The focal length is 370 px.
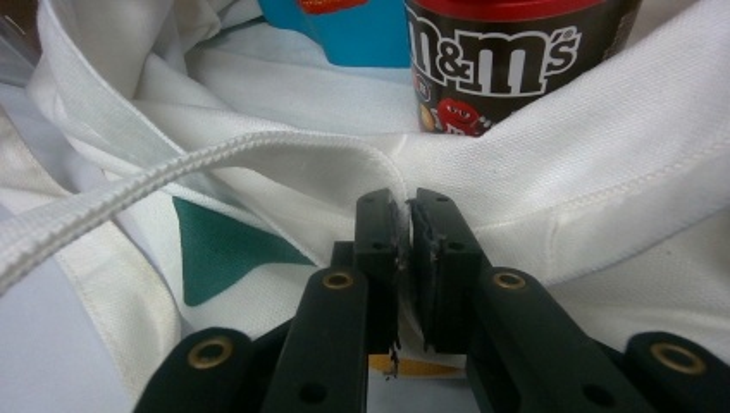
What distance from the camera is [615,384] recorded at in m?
0.05

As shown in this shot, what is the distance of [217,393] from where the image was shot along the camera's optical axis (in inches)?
1.94

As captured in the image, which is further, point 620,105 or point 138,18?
point 138,18

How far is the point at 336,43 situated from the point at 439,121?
9.3cm

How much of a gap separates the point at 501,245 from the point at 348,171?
45mm

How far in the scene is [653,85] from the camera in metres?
0.09

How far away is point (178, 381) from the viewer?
51 mm

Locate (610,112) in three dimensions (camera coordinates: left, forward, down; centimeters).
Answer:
(-6.5, 9.8, -2.5)

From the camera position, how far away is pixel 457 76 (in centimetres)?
10.6

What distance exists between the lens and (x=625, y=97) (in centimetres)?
9.5

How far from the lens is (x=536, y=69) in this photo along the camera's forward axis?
9.5cm

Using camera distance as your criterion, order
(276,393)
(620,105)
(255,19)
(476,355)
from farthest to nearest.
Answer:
(255,19) > (620,105) > (476,355) > (276,393)

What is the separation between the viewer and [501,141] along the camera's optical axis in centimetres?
10.1

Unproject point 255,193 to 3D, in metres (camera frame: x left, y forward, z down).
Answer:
(0.031, 0.109, -0.004)

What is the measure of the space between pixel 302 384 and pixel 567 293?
0.07 m

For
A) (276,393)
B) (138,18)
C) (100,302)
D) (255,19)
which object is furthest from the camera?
(255,19)

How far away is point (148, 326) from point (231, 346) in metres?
0.09

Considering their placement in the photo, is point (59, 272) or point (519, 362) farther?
point (59, 272)

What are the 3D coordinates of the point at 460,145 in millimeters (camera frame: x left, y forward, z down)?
(-26, 100, -17)

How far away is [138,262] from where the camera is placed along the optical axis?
0.14 meters

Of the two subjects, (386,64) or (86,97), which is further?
(386,64)

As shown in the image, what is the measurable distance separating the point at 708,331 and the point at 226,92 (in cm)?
21.3

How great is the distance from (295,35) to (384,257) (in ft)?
0.62
